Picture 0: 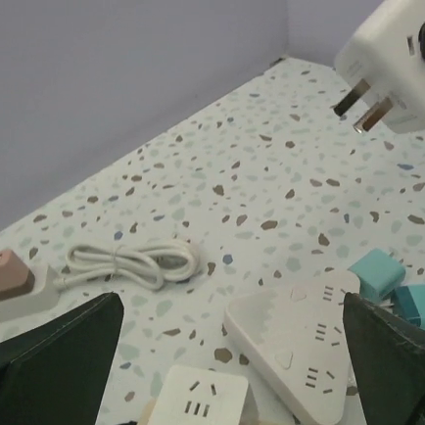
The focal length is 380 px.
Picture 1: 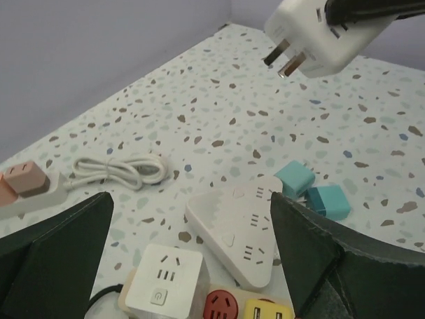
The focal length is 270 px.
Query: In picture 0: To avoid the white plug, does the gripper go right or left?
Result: left
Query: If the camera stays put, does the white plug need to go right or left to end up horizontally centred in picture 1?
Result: left
